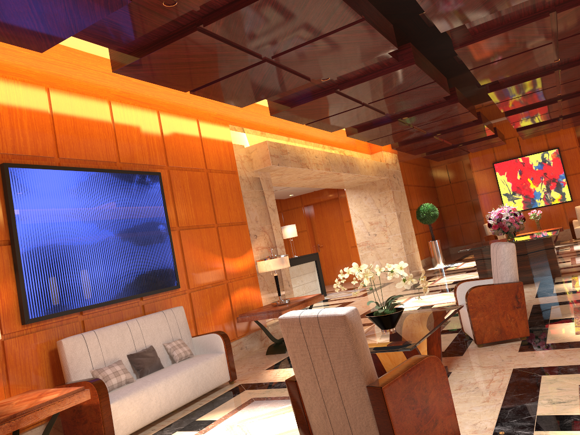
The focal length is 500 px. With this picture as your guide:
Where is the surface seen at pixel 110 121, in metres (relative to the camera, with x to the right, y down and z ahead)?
(-2.08, -0.88, 5.80)

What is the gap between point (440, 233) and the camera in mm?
18810

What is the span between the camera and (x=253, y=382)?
214 inches

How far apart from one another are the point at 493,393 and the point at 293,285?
27.1ft

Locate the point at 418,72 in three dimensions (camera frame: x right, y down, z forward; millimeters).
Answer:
(1703, -1647, 6633)

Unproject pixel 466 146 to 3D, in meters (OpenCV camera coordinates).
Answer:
(5.12, -1.46, 14.56)

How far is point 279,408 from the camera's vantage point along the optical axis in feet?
14.3

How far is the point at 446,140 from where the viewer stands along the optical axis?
1272 centimetres

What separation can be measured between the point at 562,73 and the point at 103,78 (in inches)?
278

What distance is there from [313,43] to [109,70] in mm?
2602

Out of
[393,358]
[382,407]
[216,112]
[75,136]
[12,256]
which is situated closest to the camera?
[382,407]

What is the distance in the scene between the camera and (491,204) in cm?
1673

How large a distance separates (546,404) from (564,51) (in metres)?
5.47

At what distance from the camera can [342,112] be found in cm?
793

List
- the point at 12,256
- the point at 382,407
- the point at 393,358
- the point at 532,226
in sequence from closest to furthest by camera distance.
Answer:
the point at 382,407 < the point at 393,358 < the point at 12,256 < the point at 532,226

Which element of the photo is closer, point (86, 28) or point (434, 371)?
point (434, 371)

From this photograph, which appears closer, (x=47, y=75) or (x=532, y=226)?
(x=47, y=75)

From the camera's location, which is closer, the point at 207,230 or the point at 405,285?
the point at 405,285

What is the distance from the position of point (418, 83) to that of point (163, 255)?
421 centimetres

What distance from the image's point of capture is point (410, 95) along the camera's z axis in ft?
25.2

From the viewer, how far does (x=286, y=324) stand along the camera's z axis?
2861mm

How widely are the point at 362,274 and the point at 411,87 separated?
13.2ft

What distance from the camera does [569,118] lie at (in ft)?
43.0
